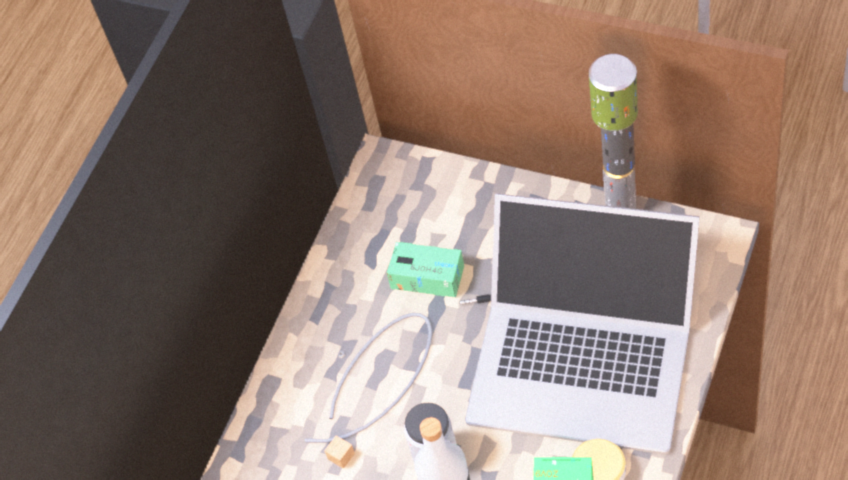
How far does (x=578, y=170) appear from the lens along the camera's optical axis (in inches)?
118.62

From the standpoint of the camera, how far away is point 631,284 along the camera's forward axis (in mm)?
2700

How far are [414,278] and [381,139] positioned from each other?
34.8 cm

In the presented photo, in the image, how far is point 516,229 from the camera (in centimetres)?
271.5

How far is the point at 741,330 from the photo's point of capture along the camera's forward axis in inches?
128.74

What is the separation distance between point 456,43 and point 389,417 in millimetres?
652

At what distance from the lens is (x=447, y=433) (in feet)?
8.396

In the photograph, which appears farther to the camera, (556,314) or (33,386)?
(556,314)

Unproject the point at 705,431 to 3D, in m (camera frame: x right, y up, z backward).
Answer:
(0.621, -0.422, -3.626)

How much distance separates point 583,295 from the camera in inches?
107.47

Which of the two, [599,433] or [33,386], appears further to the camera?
[599,433]

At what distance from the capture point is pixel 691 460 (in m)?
3.591

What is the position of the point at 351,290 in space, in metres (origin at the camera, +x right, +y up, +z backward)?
(-0.126, -0.088, -2.852)

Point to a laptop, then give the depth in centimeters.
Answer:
(586,322), 274.2 centimeters

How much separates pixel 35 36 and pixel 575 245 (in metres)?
2.347

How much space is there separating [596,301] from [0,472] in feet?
3.297

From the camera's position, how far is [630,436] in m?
2.616

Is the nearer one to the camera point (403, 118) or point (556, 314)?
point (556, 314)
